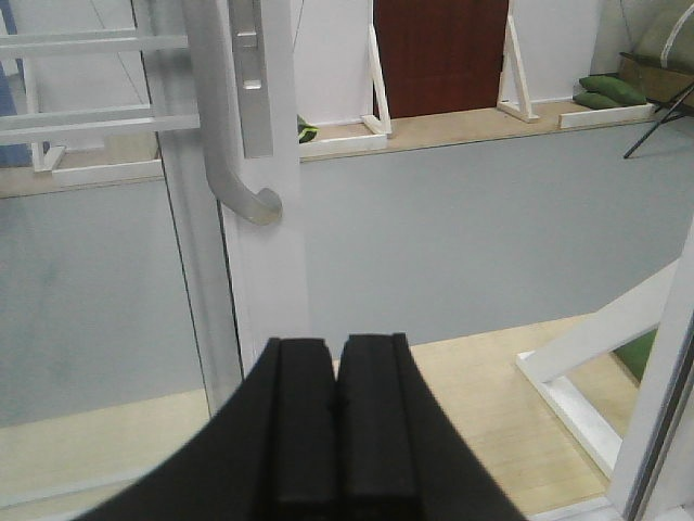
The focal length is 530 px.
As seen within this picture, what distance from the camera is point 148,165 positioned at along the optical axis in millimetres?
478

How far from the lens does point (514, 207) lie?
2.251 meters

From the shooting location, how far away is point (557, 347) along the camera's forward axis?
1.221 metres

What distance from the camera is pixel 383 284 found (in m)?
1.725

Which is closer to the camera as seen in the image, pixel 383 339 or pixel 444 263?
pixel 383 339

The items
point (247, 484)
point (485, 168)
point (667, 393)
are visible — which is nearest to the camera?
point (247, 484)

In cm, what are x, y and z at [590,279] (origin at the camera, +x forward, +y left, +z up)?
(177.6, -81.5, -13.3)

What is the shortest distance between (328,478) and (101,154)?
454 mm

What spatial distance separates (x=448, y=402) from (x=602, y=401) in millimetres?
363

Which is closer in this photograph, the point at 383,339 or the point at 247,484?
the point at 247,484

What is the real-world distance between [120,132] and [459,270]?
1.479 meters

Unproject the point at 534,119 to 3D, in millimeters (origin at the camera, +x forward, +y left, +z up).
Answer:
(3226, -1149, 708)

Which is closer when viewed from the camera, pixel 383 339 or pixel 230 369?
pixel 383 339

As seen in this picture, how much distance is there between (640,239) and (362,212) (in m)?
1.034

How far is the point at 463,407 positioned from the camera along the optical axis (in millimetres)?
1275

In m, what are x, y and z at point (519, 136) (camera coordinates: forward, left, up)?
(3.031, -1.003, 0.574)

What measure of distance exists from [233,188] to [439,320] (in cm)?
120.4

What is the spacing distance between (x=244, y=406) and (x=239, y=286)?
1.503ft

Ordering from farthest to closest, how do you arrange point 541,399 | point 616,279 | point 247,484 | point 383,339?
point 616,279 → point 541,399 → point 383,339 → point 247,484

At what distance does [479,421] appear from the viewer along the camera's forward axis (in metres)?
1.236

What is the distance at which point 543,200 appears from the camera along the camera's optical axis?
7.573 feet

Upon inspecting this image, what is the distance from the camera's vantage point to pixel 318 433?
0.278ft

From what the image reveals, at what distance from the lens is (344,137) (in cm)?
294.8
